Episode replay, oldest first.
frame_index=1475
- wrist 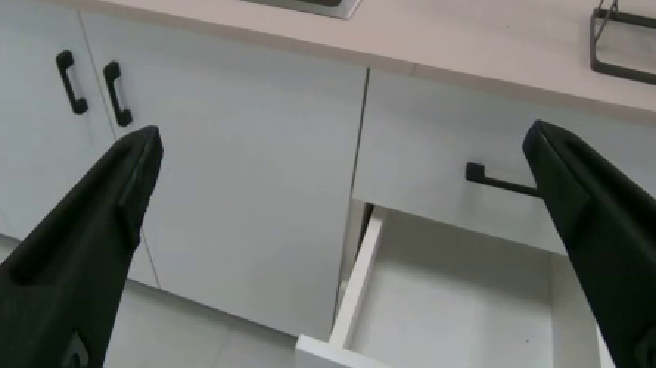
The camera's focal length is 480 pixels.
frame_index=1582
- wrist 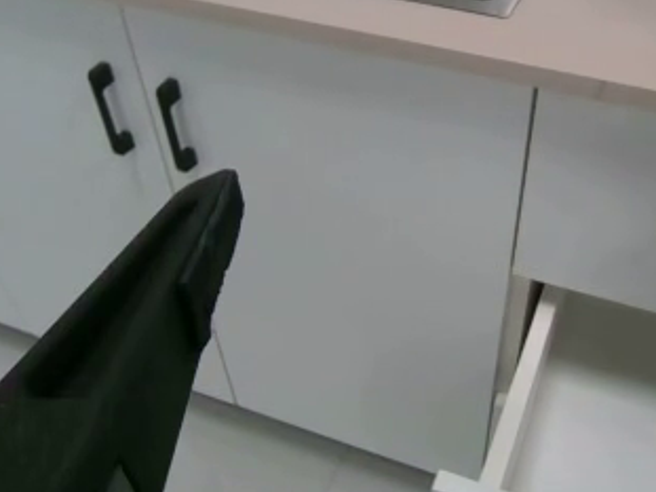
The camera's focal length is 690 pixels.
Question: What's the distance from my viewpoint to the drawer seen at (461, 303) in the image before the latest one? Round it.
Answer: 78 cm

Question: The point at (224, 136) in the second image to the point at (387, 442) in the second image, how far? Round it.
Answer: 48 cm

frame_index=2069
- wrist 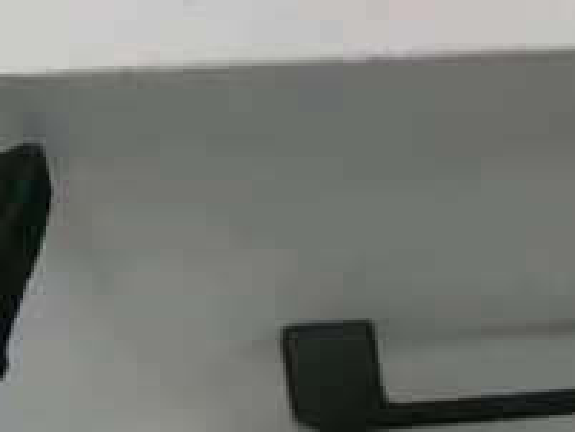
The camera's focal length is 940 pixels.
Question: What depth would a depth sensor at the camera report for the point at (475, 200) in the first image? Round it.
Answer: 63 cm

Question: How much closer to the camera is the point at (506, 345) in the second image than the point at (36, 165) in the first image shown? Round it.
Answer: 12 cm

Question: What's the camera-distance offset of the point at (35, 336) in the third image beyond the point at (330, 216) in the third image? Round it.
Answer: 4 cm

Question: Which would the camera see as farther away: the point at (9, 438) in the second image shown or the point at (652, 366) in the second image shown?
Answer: The point at (652, 366) in the second image shown

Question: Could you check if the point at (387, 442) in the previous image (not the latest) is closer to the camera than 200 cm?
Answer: Yes

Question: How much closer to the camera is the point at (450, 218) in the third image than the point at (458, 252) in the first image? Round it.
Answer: 69 cm

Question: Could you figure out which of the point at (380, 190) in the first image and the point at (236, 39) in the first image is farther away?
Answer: The point at (380, 190) in the first image

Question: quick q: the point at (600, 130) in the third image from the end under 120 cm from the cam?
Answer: Yes

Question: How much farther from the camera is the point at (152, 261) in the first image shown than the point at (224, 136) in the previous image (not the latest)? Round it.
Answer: 23 cm

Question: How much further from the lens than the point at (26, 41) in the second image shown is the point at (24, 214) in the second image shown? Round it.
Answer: 21 cm

